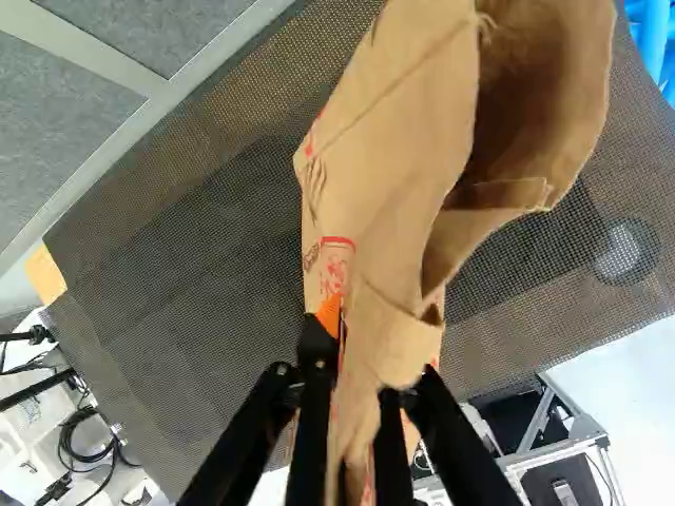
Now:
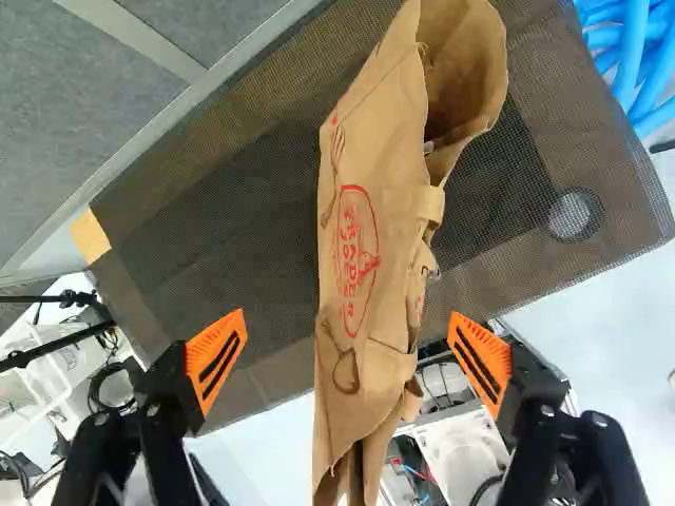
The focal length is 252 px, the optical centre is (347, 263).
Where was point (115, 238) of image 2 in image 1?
[71, 279]
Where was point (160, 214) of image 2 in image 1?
[120, 250]
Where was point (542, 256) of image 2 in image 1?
[586, 303]
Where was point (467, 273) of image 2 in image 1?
[491, 322]
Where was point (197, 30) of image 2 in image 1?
[146, 31]
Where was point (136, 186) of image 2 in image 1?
[93, 217]
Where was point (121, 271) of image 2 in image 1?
[80, 315]
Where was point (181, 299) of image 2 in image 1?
[148, 349]
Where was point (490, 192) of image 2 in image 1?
[520, 224]
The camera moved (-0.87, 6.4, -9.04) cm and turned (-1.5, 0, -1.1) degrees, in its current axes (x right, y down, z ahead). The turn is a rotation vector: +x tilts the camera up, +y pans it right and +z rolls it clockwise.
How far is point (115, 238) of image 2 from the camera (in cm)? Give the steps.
Same point in image 1: (71, 279)
Lens distortion: too large to triangulate
Depth ≈ 58.5 cm
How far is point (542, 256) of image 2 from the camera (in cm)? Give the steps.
Same point in image 1: (586, 303)
Lens distortion: small
With the camera's turn undone = (586, 303) rotated by (1.5, 0, 1.1) degrees = (584, 301)
Disparity in y = 301 - 256 = 45 px
Pixels from centre = 301 - 263 = 38 px
Depth = (focal length × move down - pixels from centre × move ahead) / disparity = (252 × 6.4 - 38 × (-9.04)) / 45 = (1612.8 - (-343.52)) / 45 = 1956.32 / 45 = 43.5 cm
